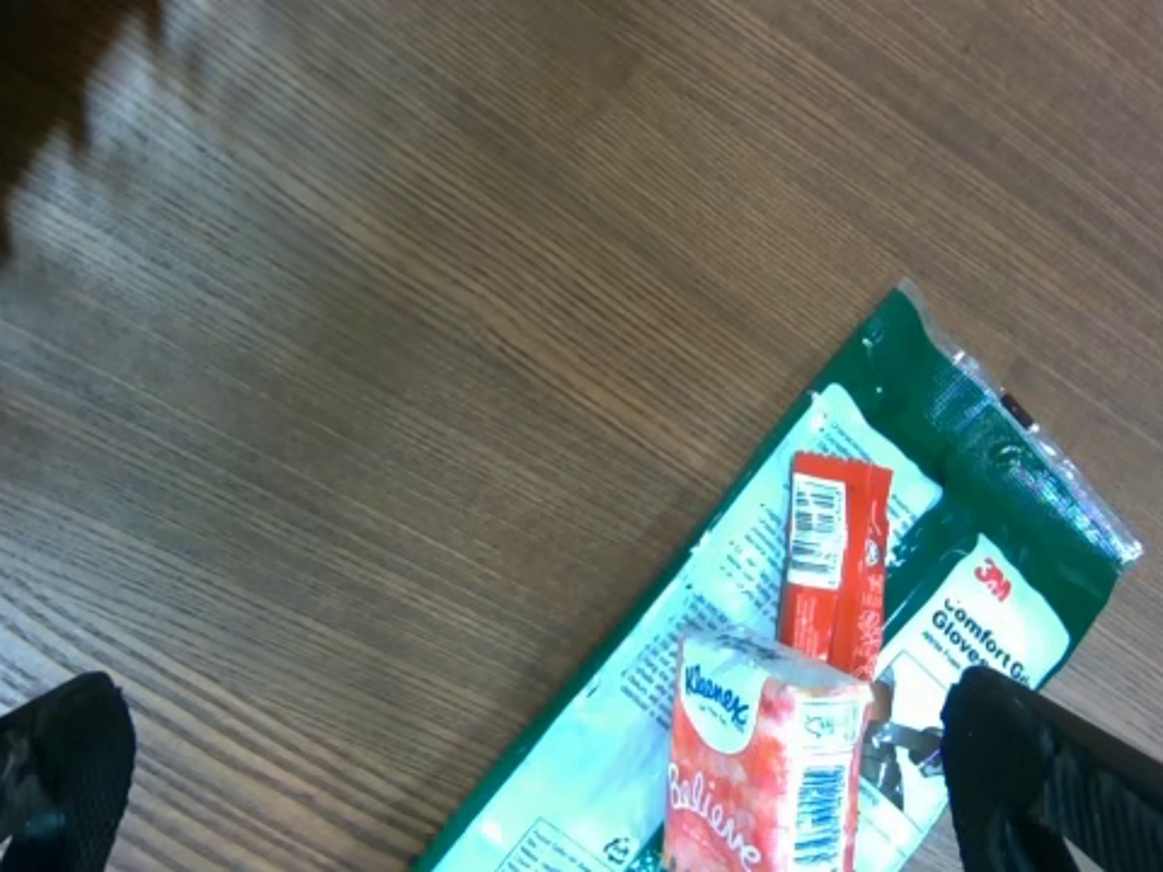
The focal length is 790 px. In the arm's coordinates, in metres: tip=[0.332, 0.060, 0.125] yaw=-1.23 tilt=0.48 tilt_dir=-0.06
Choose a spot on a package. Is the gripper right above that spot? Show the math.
Package: at (769, 706)
Spot straight below the gripper: (445, 547)
Error right in the image ≈ 0.073 m
Error up in the image ≈ -0.031 m
Image right, in the arm's axes = (cos(yaw), sin(yaw)) = (cos(-1.23), sin(-1.23)) = (0.334, -0.942)
Image up, in the arm's axes = (-sin(yaw), cos(yaw)) = (0.942, 0.334)
Move = error right · image right + error up · image up = 0.073 · (0.334, -0.942) + (-0.031) · (0.942, 0.334) = (-0.005, -0.079) m
Target = tip + move = (0.332, 0.060) + (-0.005, -0.079) = (0.327, -0.019) m
Distance to move = √((-0.005)² + (-0.079)²) = 0.079 m
Lined up (within 0.02 m)? 0.079 ≥ 0.02, so no
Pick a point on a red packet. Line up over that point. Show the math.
Red packet: at (839, 529)
Spot straight below the gripper: (445, 547)
Error right in the image ≈ 0.113 m
Error up in the image ≈ 0.007 m
Image right, in the arm's axes = (cos(yaw), sin(yaw)) = (cos(-1.23), sin(-1.23)) = (0.334, -0.942)
Image up, in the arm's axes = (-sin(yaw), cos(yaw)) = (0.942, 0.334)
Move = error right · image right + error up · image up = 0.113 · (0.334, -0.942) + 0.007 · (0.942, 0.334) = (0.044, -0.104) m
Target = tip + move = (0.332, 0.060) + (0.044, -0.104) = (0.376, -0.044) m
Distance to move = √(0.044² + (-0.104)²) = 0.113 m
Lined up already (within 0.02 m)? 0.113 ≥ 0.02, so no
